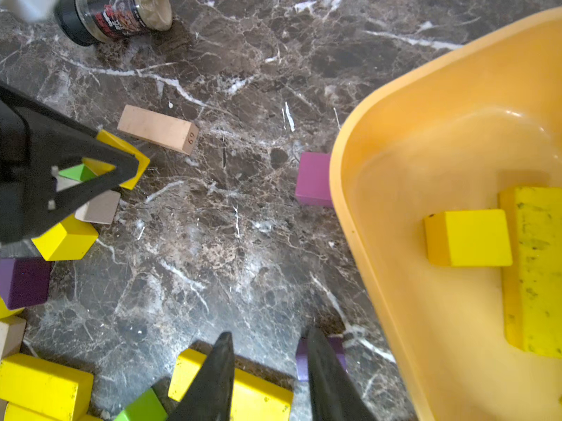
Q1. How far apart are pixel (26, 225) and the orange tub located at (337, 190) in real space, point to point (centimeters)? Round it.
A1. 16 cm.

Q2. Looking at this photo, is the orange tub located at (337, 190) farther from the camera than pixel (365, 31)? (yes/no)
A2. No.

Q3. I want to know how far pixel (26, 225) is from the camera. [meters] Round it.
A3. 0.11 m.

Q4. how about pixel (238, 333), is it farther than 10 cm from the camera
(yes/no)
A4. Yes.

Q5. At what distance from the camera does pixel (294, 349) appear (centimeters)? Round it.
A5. 18 cm.

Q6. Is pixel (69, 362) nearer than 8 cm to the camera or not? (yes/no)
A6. No.

